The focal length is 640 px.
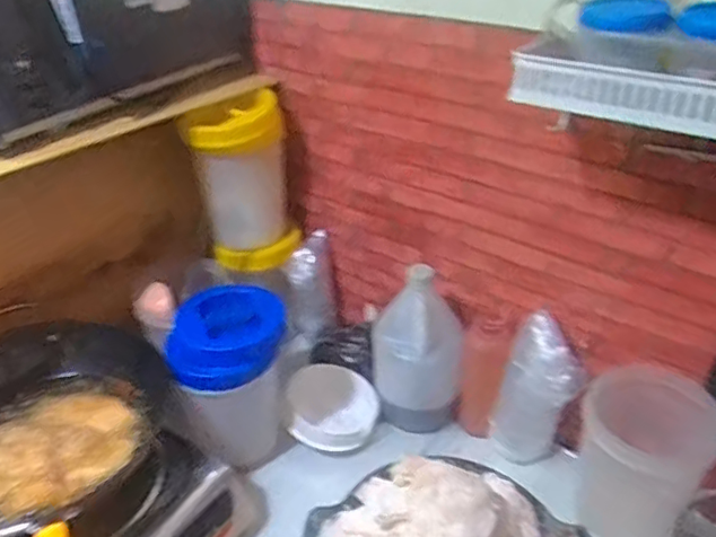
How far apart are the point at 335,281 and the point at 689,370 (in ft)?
2.03

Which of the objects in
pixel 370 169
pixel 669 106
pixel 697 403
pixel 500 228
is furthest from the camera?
pixel 370 169

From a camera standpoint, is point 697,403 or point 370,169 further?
point 370,169

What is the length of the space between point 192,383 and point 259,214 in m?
0.36

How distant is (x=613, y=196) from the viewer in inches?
31.19

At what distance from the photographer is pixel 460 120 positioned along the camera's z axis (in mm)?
898

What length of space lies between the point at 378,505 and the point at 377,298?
394mm

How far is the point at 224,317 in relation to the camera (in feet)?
3.04

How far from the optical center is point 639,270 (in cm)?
82.1

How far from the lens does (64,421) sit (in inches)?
35.57

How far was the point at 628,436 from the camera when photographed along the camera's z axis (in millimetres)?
878

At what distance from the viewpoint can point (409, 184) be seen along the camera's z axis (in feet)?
3.33

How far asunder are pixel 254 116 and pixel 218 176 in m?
0.12

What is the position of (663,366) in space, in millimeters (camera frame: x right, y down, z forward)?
(402, 128, 838)

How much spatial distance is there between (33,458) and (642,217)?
842 millimetres

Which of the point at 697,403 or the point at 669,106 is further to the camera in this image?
the point at 697,403

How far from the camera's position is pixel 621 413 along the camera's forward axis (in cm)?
87.8

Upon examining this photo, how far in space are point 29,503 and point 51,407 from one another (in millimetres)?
170

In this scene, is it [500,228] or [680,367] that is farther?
[500,228]

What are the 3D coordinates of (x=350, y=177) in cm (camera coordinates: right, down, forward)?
(-1.2, -15.3, 107.0)

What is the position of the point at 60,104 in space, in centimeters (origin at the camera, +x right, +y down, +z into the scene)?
(-39.0, -21.5, 83.4)

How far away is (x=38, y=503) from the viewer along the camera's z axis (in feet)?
2.58

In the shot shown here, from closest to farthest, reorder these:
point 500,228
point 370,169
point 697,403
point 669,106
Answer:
point 669,106, point 697,403, point 500,228, point 370,169
